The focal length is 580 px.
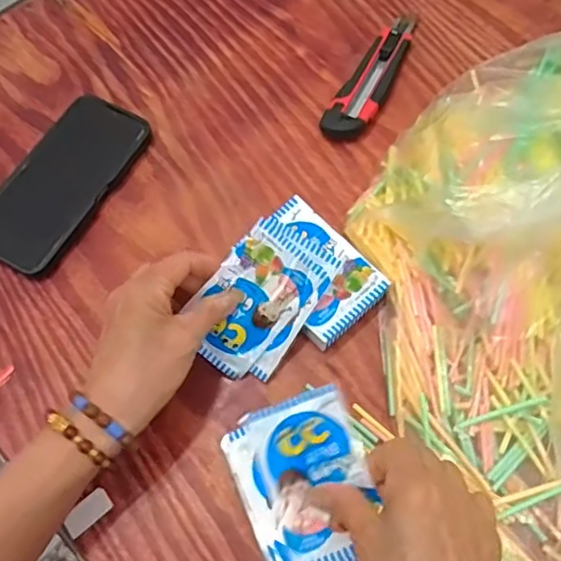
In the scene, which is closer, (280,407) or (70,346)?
(280,407)

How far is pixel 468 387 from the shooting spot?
0.406m

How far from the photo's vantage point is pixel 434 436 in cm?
40.2

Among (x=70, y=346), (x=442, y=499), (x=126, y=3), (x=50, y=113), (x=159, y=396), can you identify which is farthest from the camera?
(x=126, y=3)

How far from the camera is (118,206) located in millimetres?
491

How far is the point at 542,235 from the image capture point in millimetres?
374

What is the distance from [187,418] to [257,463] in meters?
0.073

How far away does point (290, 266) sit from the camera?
418 millimetres

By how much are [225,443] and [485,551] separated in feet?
0.553

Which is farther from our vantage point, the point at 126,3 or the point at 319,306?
the point at 126,3

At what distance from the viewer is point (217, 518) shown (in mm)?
394

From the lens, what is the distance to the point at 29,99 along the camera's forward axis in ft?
1.785

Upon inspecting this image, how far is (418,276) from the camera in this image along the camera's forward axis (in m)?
0.440

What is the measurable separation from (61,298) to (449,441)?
31.1 cm

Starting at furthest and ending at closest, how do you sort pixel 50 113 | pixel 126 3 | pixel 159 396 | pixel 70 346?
pixel 126 3 → pixel 50 113 → pixel 70 346 → pixel 159 396

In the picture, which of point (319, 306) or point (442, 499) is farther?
point (319, 306)

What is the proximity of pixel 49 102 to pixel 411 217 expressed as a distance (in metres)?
0.348

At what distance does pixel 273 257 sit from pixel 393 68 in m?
0.246

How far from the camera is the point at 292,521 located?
0.372m

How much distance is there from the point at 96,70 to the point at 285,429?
38.2cm

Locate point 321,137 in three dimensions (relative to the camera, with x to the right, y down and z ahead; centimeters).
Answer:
(3.6, -12.7, 51.8)

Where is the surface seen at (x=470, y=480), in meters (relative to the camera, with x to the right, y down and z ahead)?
(0.125, 0.131, 0.383)

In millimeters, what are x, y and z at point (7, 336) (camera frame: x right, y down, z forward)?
(-210, 43, 449)
